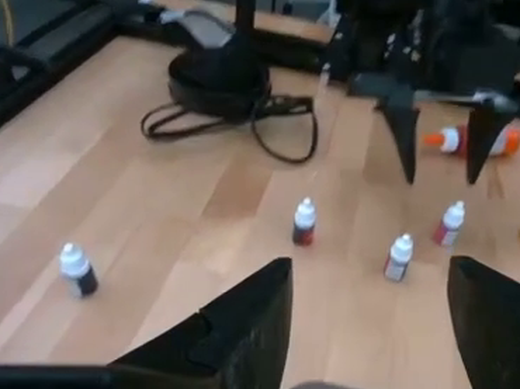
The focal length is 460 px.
> Which way is the white cap located at column 75, row 261 from the fingertips, left or right, and how far?
19.2 centimeters left.
> Is the white cap located at column 75, row 261 beyond where the jaws end up after a 30 centimeters advance along their pointing direction? Return a boolean.
False
